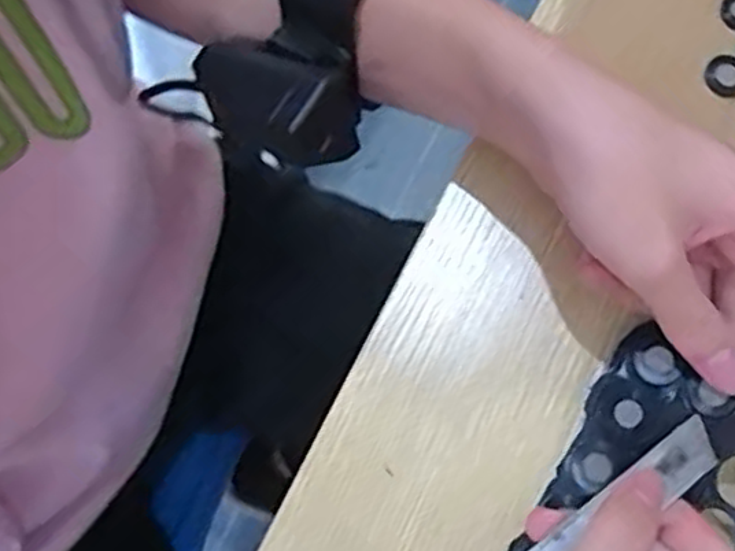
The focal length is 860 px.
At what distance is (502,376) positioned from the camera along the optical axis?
0.33 m

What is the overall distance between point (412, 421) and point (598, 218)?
0.11m

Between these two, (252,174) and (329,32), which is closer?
(329,32)

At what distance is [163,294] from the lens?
18.46 inches

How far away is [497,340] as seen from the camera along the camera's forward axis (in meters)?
0.33

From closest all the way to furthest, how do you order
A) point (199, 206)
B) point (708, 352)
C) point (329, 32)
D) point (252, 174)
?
point (708, 352)
point (329, 32)
point (199, 206)
point (252, 174)

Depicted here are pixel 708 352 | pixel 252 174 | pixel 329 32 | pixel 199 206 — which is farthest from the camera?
pixel 252 174

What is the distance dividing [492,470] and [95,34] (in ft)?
0.70

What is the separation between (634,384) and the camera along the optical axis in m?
0.30

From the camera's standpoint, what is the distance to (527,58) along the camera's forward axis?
29.2 centimetres

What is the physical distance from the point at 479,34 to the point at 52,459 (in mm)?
283

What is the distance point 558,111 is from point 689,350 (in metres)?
0.10

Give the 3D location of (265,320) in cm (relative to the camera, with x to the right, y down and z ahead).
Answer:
(-6.2, 2.9, 56.8)

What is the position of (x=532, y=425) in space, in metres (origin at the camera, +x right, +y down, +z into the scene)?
(0.063, 0.057, 0.321)

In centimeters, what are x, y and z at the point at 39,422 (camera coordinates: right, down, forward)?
(-14.5, 6.7, 42.0)

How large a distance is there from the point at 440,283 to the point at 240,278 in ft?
0.84

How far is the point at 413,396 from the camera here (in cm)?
33.0

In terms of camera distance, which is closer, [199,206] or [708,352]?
[708,352]

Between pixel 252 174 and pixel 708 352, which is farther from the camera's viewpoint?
pixel 252 174

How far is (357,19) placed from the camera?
1.085 feet

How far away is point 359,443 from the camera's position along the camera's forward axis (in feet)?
1.07

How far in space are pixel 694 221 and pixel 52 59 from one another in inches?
9.31

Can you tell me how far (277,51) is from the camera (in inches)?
13.36
